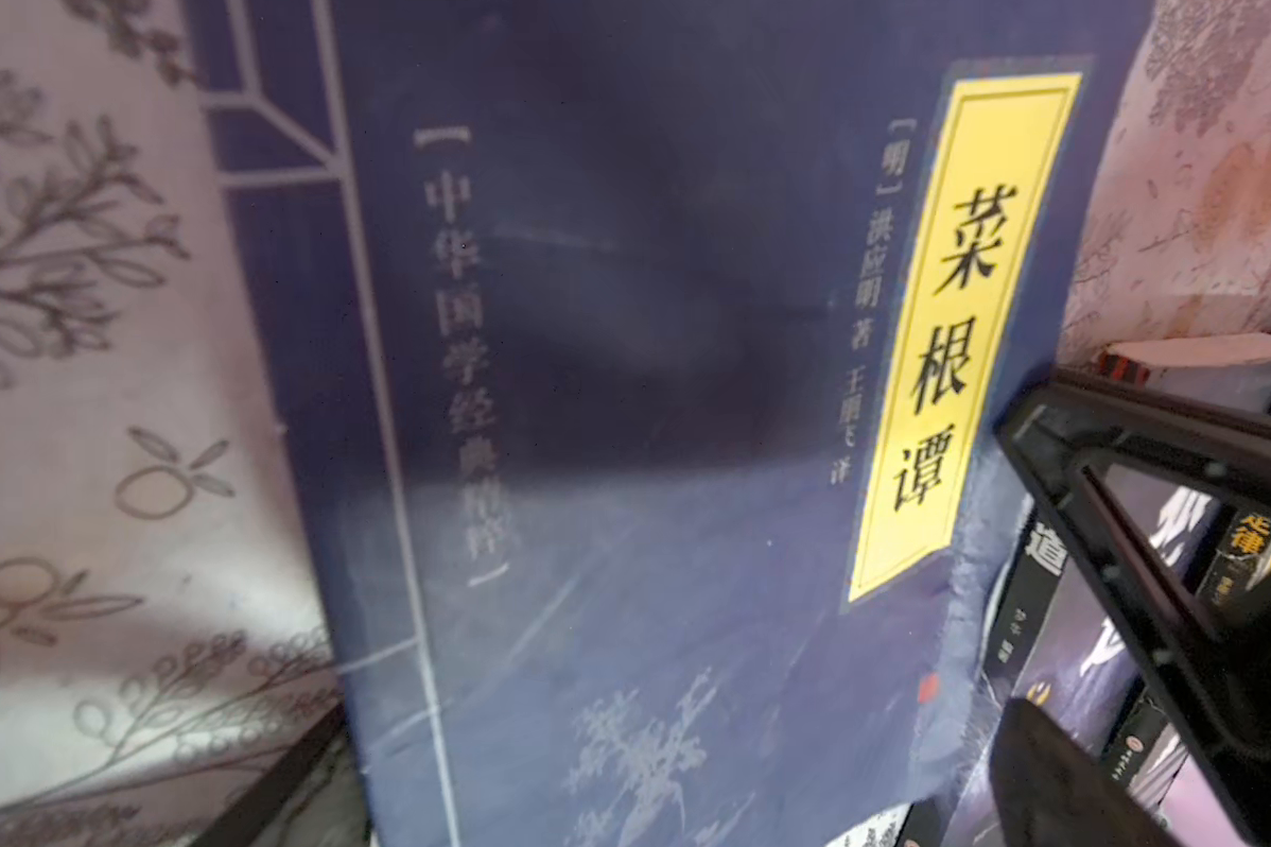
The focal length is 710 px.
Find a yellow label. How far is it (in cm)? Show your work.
Location: (1005, 117)
Endpoints: (874, 587), (1019, 76)
Span in pixels = √((1019 − 874)² + (587 − 76)²) = 531 px
Physical span ≈ 9.6 cm
Depth = focal length × physical span / span in pixels = 710 × 9.6 / 531 = 12.8 cm
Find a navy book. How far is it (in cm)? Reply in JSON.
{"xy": [658, 205], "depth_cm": 8.6}
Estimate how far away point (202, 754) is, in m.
0.080
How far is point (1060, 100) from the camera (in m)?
0.125
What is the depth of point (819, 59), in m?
0.092
